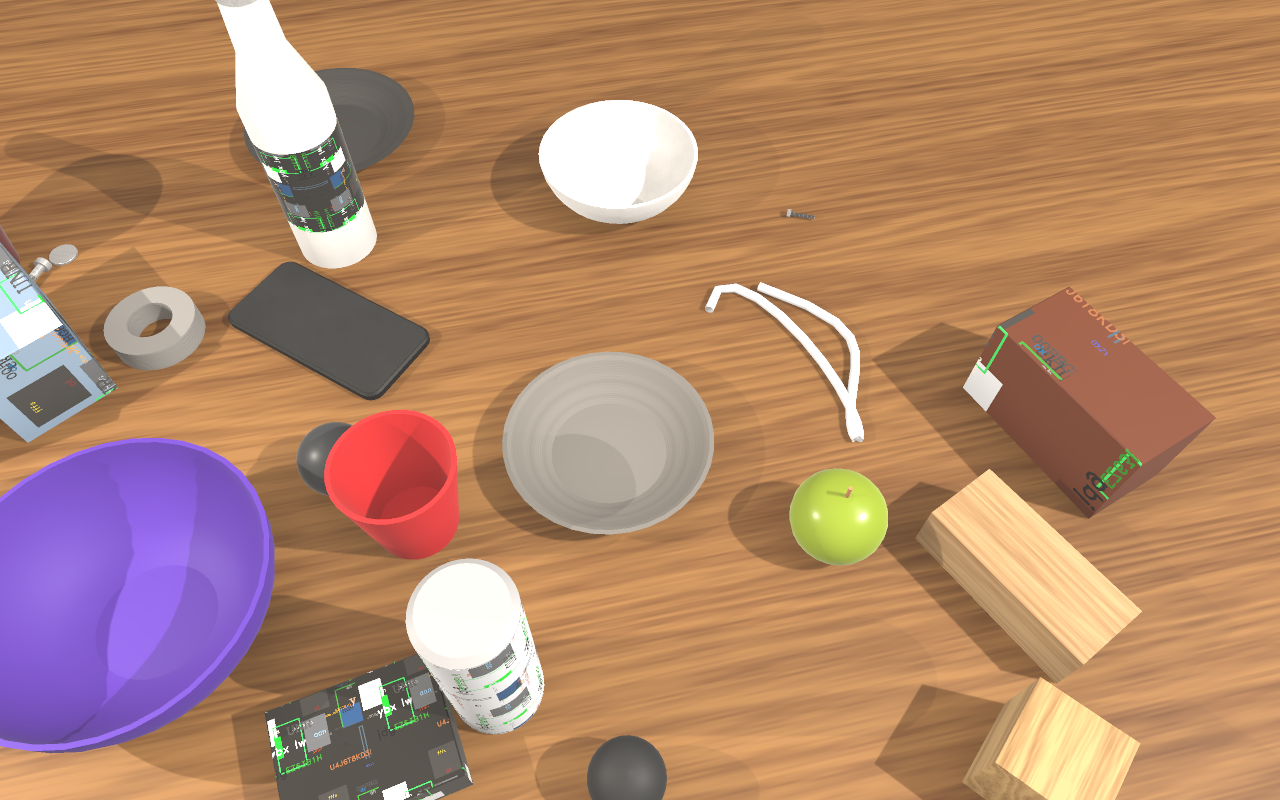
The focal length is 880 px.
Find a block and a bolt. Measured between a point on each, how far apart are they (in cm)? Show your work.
Block: at (1026, 575), depth ≈ 51.7 cm
Bolt: at (40, 267), depth ≈ 68.3 cm
Gap in the image plane ≈ 72.1 cm
Depth gap = 68.3 - 51.7 = 16.6 cm
Total distance = √(gap in the image plane² + depth gap²) = √(72.1² + 16.6²) = 74.0 cm
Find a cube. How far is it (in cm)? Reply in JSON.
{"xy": [1050, 751], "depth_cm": 44.7}
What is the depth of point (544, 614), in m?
0.541
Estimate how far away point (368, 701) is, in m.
0.485
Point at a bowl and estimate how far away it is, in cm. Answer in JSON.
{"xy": [125, 591], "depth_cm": 54.4}
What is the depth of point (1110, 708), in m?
0.512
